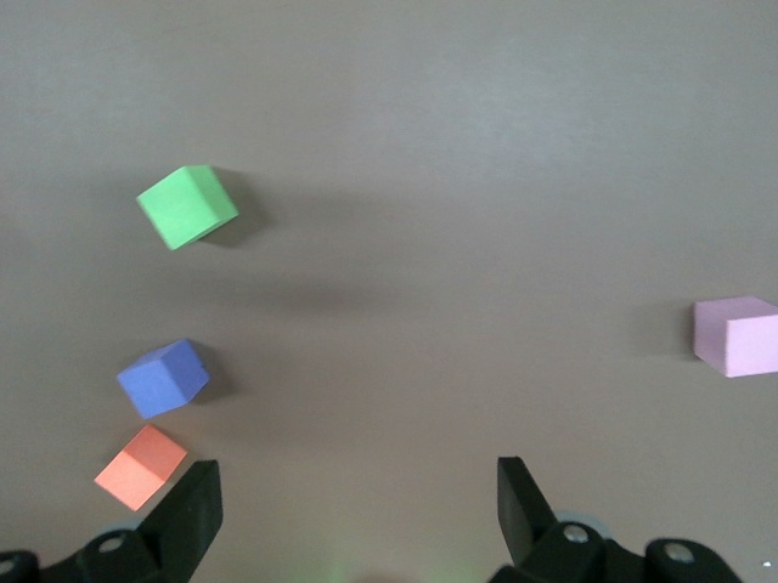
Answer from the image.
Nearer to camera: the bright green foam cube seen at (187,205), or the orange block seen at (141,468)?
the bright green foam cube
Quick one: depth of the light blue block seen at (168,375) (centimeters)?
~50.3 centimeters
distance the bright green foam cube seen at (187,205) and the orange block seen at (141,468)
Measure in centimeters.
~31.6 centimeters
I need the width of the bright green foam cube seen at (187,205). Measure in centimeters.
~7.9 centimeters
